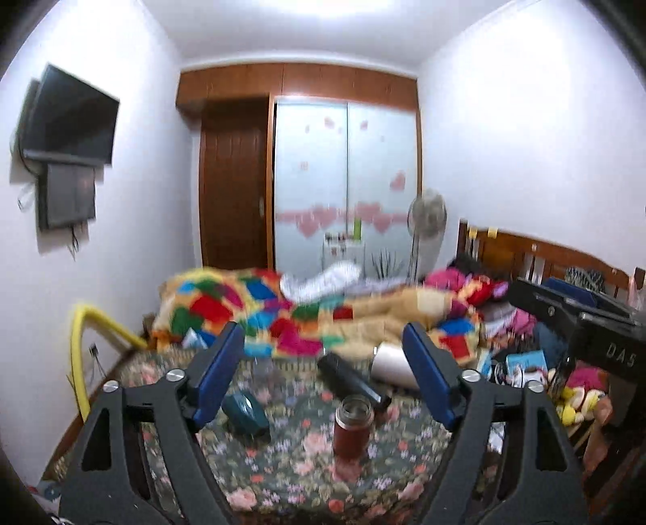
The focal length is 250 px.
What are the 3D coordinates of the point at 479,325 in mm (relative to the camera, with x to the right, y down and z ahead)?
(647, 272, 865)

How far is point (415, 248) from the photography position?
224.3 cm

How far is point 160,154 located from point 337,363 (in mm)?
2270

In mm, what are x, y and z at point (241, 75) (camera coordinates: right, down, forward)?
(-813, -1817, 1844)

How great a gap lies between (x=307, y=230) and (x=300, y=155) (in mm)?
722

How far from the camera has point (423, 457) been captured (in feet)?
1.00

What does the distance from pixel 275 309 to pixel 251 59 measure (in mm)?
2403

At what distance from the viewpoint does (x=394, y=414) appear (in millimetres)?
418

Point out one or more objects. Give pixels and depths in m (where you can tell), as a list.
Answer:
- clear glass (265, 370)
- red steel-rimmed cup (352, 426): 0.296 m
- black flask (349, 382): 0.455 m
- floral table (283, 481)
- white flask (392, 366): 0.485 m
- patchwork quilt (283, 311): 1.007 m

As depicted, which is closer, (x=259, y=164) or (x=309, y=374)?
(x=309, y=374)

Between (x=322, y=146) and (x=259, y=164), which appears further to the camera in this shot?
(x=259, y=164)

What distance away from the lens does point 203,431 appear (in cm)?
35.4

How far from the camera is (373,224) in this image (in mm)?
2405

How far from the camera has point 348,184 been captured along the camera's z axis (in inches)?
90.28

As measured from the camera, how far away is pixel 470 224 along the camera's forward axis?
1657mm

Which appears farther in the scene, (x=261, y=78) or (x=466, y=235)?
(x=261, y=78)

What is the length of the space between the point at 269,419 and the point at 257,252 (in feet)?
8.59

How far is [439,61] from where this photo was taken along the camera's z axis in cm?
159.3
